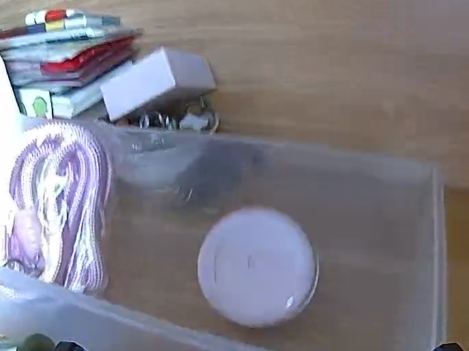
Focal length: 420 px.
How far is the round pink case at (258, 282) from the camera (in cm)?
21.5
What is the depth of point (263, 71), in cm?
35.3
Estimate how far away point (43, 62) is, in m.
0.279
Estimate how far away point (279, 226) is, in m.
0.214
